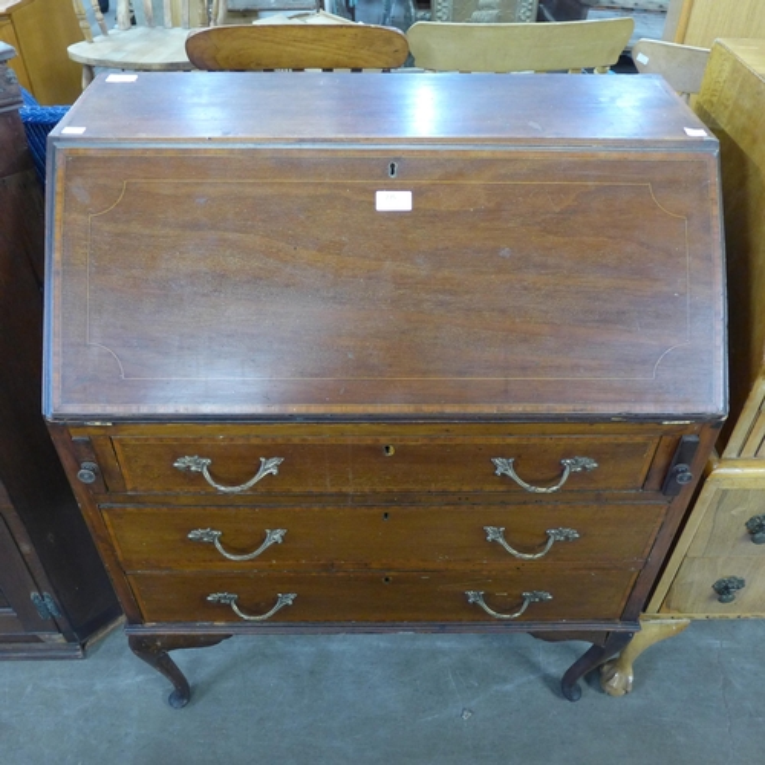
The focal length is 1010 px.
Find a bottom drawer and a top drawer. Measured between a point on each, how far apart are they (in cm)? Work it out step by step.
Bottom drawer: pixel (386, 595), depth ≈ 135.8 cm
Top drawer: pixel (383, 464), depth ≈ 118.8 cm
Offset across the image ≈ 19.0 cm
Depth offset = 135.8 - 118.8 = 17.0 cm
Total distance = √(offset across the image² + depth offset²) = √(19.0² + 17.0²) = 25.5 cm
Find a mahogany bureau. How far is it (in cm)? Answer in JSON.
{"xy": [384, 349], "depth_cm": 114.1}
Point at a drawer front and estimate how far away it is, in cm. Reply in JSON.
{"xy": [378, 536], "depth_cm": 127.4}
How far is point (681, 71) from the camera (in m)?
1.606
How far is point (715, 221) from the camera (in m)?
1.145
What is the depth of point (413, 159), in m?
1.143
